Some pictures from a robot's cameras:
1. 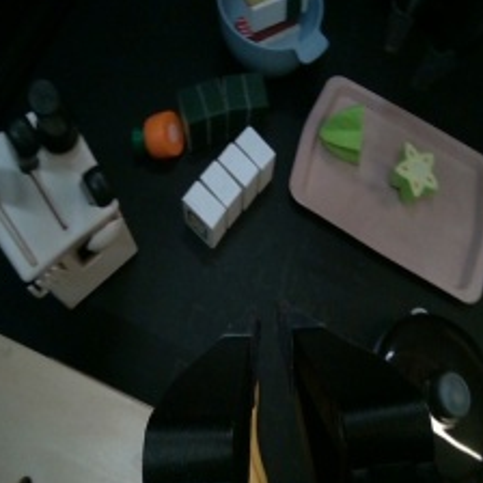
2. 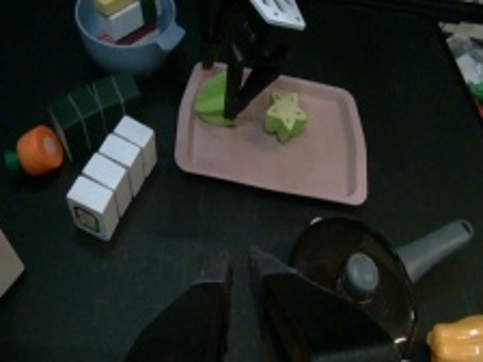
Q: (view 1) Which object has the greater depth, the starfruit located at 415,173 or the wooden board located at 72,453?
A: the starfruit
